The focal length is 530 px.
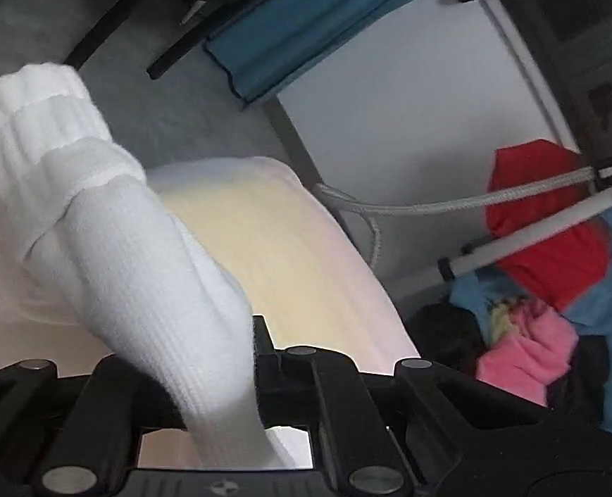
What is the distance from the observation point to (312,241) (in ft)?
1.793

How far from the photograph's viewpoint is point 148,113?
4.564ft

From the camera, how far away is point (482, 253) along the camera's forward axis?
111.3 centimetres

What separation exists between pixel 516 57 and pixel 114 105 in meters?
1.204

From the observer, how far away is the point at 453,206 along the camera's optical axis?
45.11 inches

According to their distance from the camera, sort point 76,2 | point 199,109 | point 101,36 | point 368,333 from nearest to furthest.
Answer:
1. point 368,333
2. point 101,36
3. point 76,2
4. point 199,109

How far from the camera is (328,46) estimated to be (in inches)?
63.25

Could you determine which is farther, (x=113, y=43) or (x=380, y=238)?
(x=380, y=238)

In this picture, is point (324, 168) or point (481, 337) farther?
point (324, 168)

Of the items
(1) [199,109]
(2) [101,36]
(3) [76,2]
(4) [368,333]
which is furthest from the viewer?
(1) [199,109]

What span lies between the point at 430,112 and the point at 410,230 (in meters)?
0.392

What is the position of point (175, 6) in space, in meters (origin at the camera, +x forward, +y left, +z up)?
(1.676, 0.450, 0.858)

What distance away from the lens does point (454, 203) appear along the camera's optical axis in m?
1.143

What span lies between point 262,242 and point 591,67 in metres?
1.463

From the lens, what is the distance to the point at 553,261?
1211 millimetres

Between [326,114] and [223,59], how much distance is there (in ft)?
1.346

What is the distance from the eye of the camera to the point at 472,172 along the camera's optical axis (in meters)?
1.618

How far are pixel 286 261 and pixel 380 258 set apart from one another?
1.320 meters

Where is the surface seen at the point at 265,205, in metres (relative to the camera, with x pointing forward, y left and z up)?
(0.525, 0.040, 0.043)

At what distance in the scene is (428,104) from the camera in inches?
63.87

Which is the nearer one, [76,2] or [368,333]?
[368,333]

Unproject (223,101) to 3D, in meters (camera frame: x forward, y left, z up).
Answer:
(1.698, 0.272, 0.493)

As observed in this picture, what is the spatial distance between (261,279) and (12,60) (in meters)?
1.012
